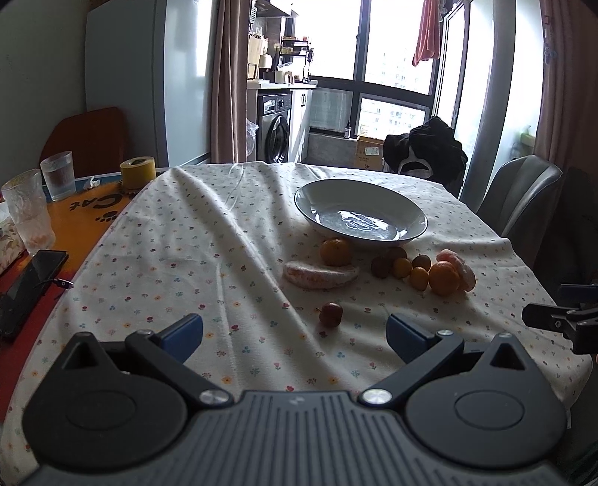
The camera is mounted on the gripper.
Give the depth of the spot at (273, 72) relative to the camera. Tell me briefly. I'd say 71.2 inches.
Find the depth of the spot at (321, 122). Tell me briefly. 111.7 inches.
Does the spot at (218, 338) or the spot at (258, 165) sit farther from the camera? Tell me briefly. The spot at (258, 165), I'd say.
